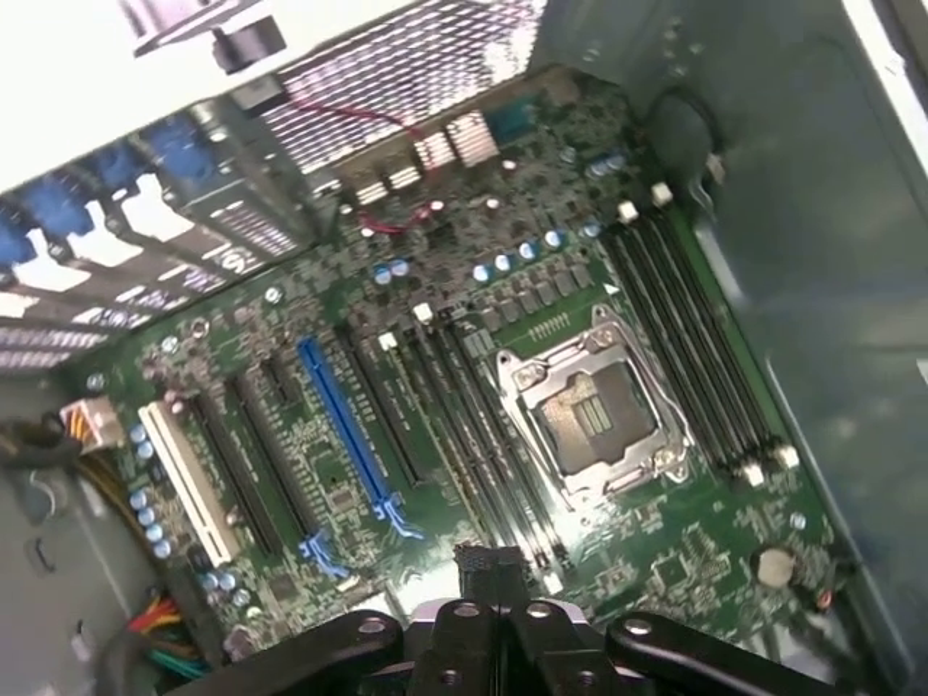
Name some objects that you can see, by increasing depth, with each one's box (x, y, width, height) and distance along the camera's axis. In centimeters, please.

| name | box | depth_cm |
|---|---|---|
| multicolored wire bundle | [129, 597, 78, 83] | 25.9 |
| white expansion slot | [138, 402, 103, 165] | 27.9 |
| blue expansion slot | [297, 338, 126, 201] | 28.3 |
| black memory slot | [187, 394, 97, 161] | 28.6 |
| black memory slot | [225, 374, 94, 164] | 28.6 |
| thin red wire | [291, 97, 141, 136] | 28.7 |
| black memory slot | [334, 325, 91, 162] | 28.8 |
| black memory slot | [260, 352, 43, 54] | 28.8 |
| black memory slot | [441, 325, 132, 245] | 29.2 |
| black memory slot | [425, 328, 125, 240] | 29.2 |
| black memory slot | [397, 338, 121, 209] | 29.6 |
| silver CPU socket | [496, 304, 191, 196] | 29.9 |
| black memory slot | [600, 235, 125, 229] | 29.9 |
| black memory slot | [622, 226, 128, 241] | 30.0 |
| green motherboard | [65, 72, 770, 578] | 30.0 |
| black memory slot | [658, 218, 118, 229] | 30.0 |
| black memory slot | [642, 220, 119, 232] | 30.3 |

